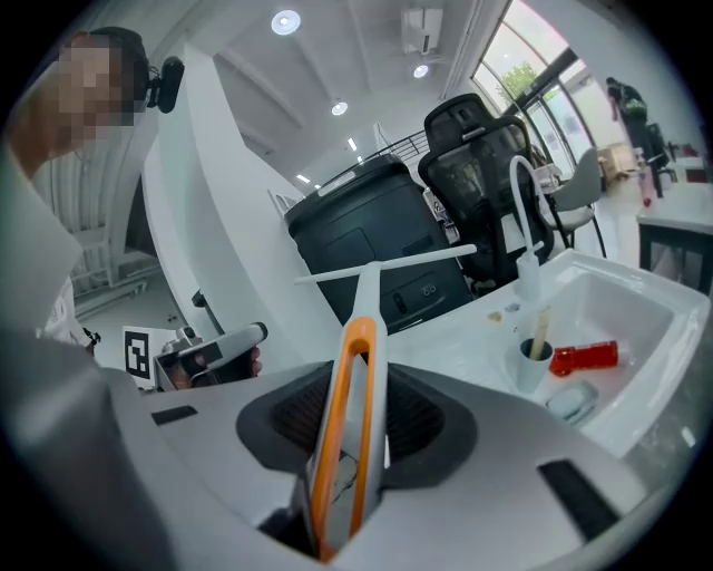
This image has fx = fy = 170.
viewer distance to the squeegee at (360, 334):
111 millimetres
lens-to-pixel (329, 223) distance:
549 millimetres
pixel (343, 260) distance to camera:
574 millimetres
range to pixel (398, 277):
565 millimetres
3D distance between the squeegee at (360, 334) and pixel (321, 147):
6115 millimetres
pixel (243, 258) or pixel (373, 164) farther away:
pixel (373, 164)
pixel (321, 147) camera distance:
4381 millimetres
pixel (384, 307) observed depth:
596 millimetres
